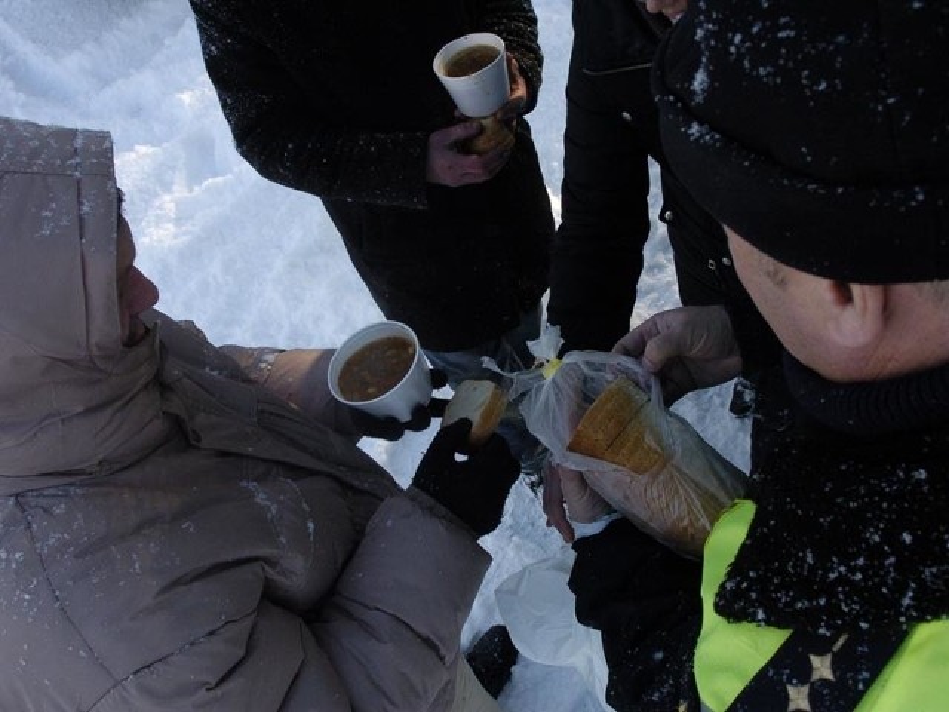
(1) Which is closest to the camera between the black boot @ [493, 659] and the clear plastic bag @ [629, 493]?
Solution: clear plastic bag
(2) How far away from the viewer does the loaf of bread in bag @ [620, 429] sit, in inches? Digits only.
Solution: 43.8
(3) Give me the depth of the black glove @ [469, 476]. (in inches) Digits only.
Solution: 49.1
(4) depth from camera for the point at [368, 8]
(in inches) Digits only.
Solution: 52.2
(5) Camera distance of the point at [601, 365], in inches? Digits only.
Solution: 47.2
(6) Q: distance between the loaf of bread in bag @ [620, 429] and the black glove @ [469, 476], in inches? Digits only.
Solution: 8.3
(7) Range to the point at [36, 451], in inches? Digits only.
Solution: 40.6
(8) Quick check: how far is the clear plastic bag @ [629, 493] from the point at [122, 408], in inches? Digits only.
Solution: 19.6
